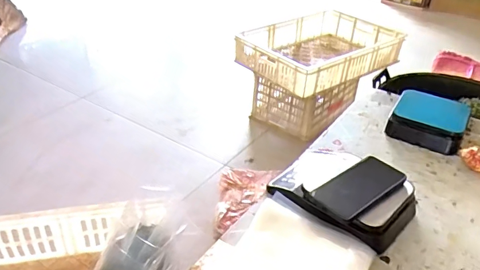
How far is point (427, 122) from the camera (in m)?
0.90
